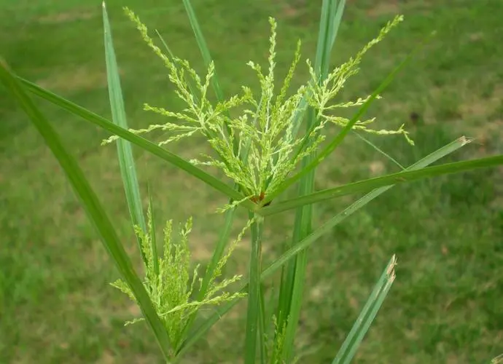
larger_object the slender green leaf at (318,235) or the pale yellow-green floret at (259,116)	the slender green leaf
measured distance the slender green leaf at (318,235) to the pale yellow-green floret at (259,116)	5.0 centimetres
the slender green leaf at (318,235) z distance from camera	30.9 centimetres
